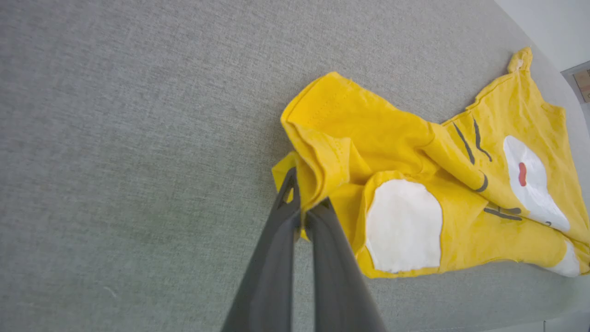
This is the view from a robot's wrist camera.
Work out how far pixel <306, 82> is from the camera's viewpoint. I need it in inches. 5.6 inches.
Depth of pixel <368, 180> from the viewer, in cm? 13.6 centimeters.
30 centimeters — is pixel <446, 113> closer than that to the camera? Yes.
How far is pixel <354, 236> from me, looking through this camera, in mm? 133 millimeters.
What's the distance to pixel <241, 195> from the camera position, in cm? 12.4 centimeters.
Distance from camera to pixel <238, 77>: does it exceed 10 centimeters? Yes.
